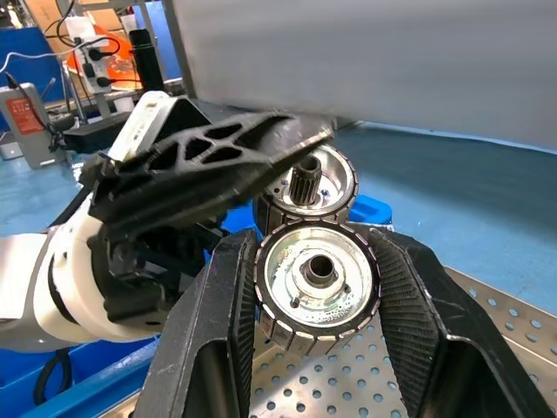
Where along the depth axis is the metal roller at [318, 277], counting from the camera in inches? No need to be exact. 3 inches
Where along the depth axis is the spot at pixel [242, 148], counting from the camera in inches? No need to be exact. 3 inches
Where along the depth axis is the spot at pixel [409, 301], counting from the camera in inches? No need to be exact. 3 inches
